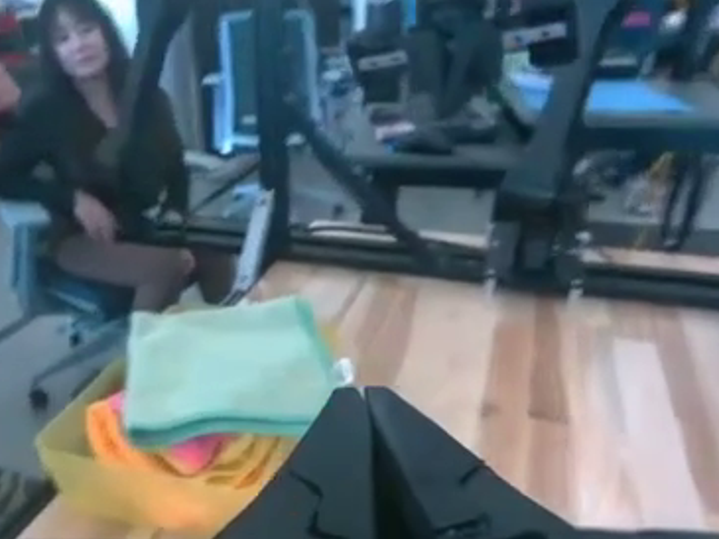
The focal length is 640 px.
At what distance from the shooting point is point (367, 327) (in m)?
0.771

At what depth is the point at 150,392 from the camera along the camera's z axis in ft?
1.582

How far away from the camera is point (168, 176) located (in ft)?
3.399

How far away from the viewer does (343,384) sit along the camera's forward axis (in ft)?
1.720

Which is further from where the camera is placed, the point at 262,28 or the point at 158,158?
the point at 158,158

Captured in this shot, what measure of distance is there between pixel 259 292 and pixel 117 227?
1.055 feet

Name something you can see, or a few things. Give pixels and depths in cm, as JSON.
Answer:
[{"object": "tray", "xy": [109, 480], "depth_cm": 44.1}]

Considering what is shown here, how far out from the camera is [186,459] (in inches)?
18.35

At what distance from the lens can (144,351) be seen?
547 mm

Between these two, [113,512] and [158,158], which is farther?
[158,158]

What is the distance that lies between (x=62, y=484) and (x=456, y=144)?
996 mm

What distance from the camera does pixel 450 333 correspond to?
2.495 ft

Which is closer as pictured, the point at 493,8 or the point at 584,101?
the point at 493,8

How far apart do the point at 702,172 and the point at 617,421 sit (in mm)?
1169

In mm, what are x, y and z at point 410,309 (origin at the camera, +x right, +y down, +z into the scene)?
(62, 52, 817)

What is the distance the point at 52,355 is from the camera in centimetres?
225.8

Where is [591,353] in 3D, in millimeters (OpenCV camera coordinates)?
(253, 94, 730)

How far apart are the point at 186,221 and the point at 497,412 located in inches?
25.22
